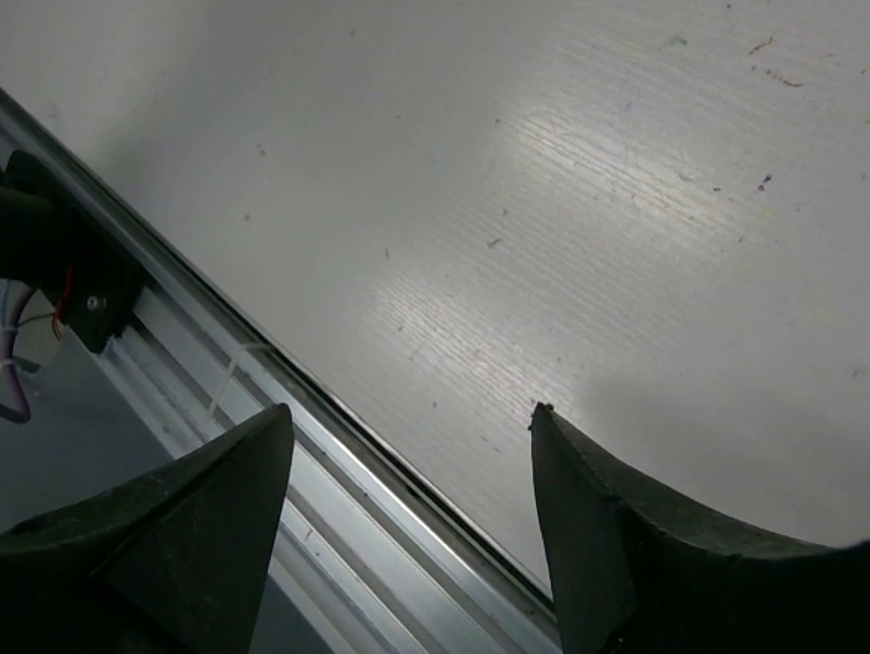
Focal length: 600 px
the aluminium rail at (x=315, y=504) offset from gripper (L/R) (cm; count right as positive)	-5.6
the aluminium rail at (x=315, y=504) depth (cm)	31.1
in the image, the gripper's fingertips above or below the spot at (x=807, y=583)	above
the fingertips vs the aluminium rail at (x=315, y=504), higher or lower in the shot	higher
